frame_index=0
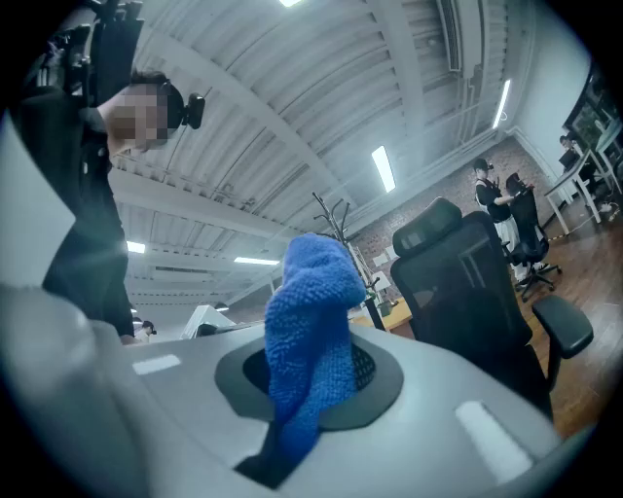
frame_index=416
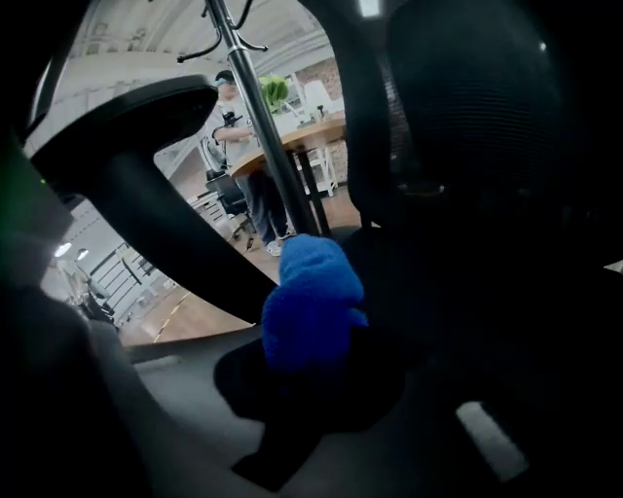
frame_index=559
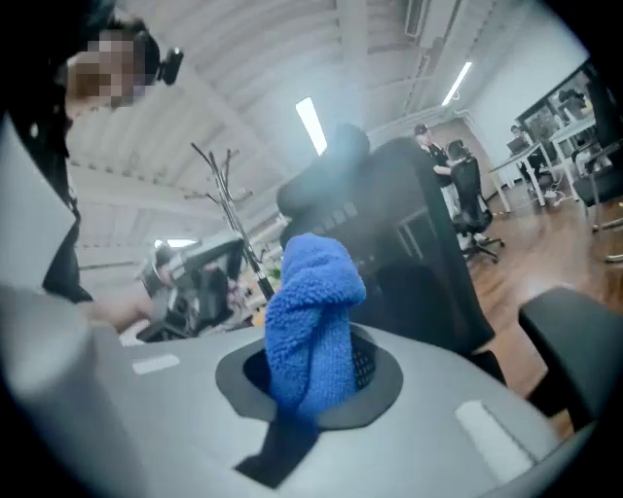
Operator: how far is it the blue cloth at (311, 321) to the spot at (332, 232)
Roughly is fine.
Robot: I get 0.4 metres.
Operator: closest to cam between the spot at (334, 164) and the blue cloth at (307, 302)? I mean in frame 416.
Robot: Pretty sure it's the blue cloth at (307, 302).
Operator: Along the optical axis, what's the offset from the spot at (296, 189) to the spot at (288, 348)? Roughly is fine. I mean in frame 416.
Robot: I'd say -0.3 metres.
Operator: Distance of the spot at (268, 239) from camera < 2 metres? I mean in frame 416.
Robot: yes
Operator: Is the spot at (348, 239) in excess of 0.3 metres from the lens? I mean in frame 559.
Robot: yes
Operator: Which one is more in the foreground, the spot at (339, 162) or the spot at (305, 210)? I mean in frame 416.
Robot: The spot at (305, 210) is closest.
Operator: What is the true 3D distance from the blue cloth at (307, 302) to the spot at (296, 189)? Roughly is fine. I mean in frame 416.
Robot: It's about 0.3 metres.
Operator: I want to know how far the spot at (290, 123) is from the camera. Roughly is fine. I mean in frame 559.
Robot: Close to 1.9 metres.
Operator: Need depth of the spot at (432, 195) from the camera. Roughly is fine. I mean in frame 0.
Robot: Depth: 2.6 metres.
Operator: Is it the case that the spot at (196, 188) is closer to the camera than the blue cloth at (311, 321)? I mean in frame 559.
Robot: no
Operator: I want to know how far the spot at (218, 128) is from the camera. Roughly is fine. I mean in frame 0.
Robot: Estimated at 1.2 metres.
